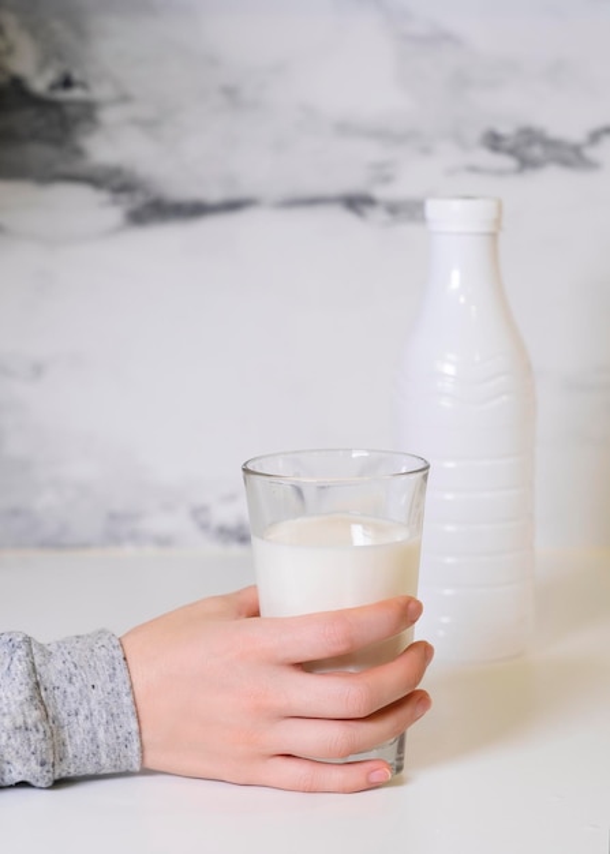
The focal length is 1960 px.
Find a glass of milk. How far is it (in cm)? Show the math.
Pixel: (336, 542)
Edges: (320, 452), (393, 771)
Apparent span = sqrt((393 - 320)**2 + (771 - 452)**2) = 327 px
Actual span ~ 14.6 cm
Depth = focal length * actual span / apparent span = 1960 * 14.6 / 327 = 87.5 cm
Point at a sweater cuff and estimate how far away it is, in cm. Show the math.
Pixel: (89, 705)
Edges: (73, 637), (104, 772)
Apparent span = sqrt((104 - 73)**2 + (772 - 637)**2) = 139 px
Actual span ~ 6.2 cm
Depth = focal length * actual span / apparent span = 1960 * 6.2 / 139 = 87.4 cm
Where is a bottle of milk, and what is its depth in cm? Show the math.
Pixel: (470, 439)
Edges: (457, 198), (482, 660)
Apparent span = sqrt((482 - 457)**2 + (660 - 198)**2) = 463 px
Actual span ~ 25.0 cm
Depth = focal length * actual span / apparent span = 1960 * 25.0 / 463 = 105.8 cm
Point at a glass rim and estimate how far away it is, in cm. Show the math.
Pixel: (311, 452)
Edges: (242, 465), (429, 463)
Apparent span = sqrt((429 - 242)**2 + (465 - 463)**2) = 187 px
Actual span ~ 8.6 cm
Depth = focal length * actual span / apparent span = 1960 * 8.6 / 187 = 90.1 cm
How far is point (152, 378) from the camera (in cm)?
131.8
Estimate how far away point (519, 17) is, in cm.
126.7
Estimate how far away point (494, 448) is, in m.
1.052
